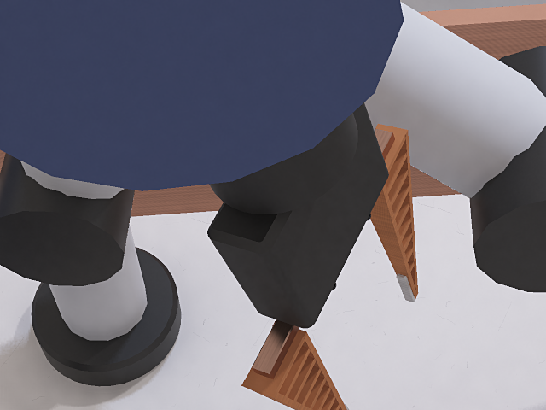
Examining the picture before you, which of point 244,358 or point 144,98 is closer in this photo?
point 144,98

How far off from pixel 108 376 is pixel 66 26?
606 mm

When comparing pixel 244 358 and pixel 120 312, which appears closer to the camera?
pixel 120 312

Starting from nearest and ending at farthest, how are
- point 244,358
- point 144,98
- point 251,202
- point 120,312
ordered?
point 144,98
point 251,202
point 120,312
point 244,358

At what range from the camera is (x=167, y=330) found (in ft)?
2.607

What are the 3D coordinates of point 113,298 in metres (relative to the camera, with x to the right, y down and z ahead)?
(-0.123, 0.072, 0.742)

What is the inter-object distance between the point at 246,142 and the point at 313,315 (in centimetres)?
13.3

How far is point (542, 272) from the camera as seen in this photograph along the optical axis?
1.729 feet

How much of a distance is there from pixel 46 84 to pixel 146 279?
0.605m

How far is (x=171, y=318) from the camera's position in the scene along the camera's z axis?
800mm

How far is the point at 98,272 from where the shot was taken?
26.37 inches

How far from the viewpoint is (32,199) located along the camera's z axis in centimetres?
61.7

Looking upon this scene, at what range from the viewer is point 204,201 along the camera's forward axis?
1087 mm

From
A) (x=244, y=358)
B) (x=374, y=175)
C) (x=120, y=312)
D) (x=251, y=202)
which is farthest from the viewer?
(x=244, y=358)

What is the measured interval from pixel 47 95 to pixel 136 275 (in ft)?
1.774

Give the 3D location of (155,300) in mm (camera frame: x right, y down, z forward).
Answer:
(-98, 80, 808)

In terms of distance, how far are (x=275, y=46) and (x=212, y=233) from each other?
0.124 m

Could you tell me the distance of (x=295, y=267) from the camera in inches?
13.56

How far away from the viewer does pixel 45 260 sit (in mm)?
659

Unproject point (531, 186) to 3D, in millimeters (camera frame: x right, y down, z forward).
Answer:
(129, -9, 481)

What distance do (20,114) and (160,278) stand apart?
59.7 cm

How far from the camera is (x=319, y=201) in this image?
1.143ft

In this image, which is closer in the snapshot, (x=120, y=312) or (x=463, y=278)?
(x=120, y=312)
